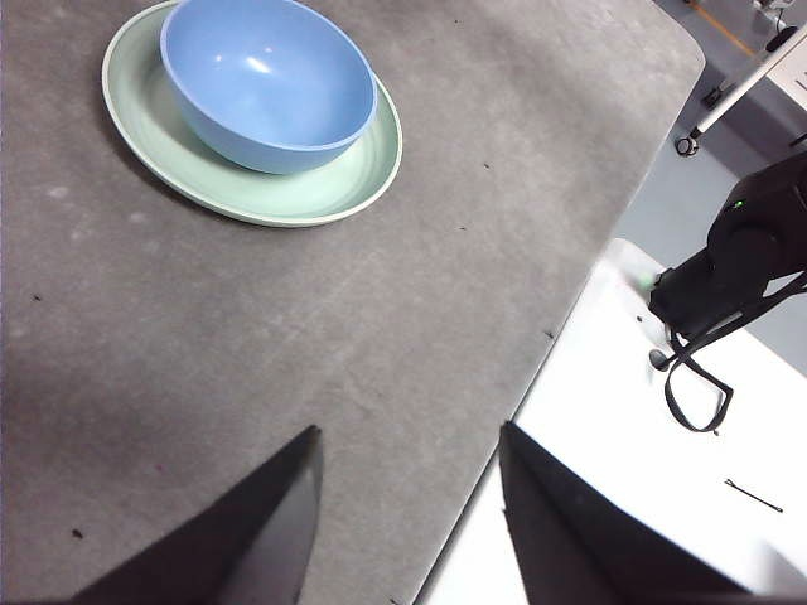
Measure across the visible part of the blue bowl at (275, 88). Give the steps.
Real size ~ 13.6 cm
Edge pixels: (173, 86), (375, 86)
Size in pixels = 375 - 173 = 202 px
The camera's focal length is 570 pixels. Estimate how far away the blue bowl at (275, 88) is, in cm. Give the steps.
Depth = focal length * real size / size in pixels = 570 * 13.6 / 202 = 38.4 cm
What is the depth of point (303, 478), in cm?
10.2
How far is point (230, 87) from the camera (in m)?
0.408
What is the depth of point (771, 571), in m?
0.415
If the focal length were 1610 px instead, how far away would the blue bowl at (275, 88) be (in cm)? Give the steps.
Depth = focal length * real size / size in pixels = 1610 * 13.6 / 202 = 108.4 cm
